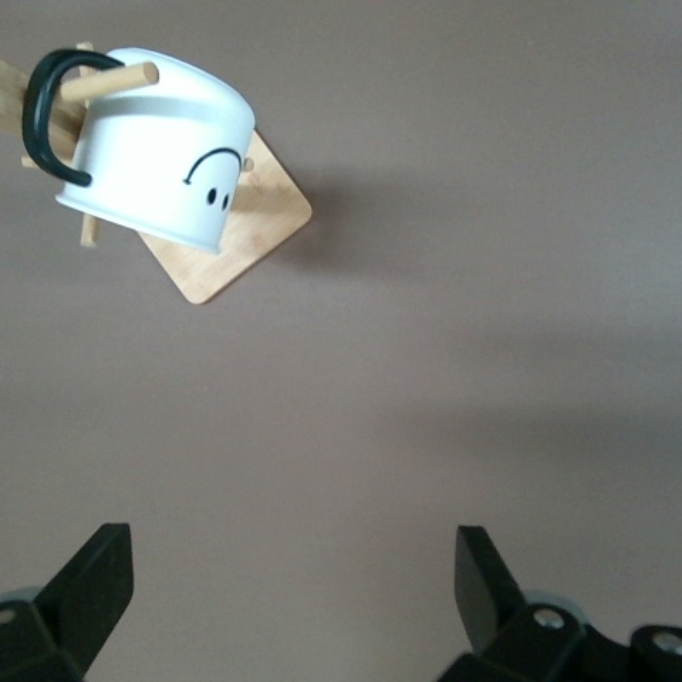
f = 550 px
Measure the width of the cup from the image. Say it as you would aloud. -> Eleven centimetres
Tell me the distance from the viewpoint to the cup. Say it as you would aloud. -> Twenty-seven centimetres
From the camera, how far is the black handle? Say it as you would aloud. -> Twenty-five centimetres
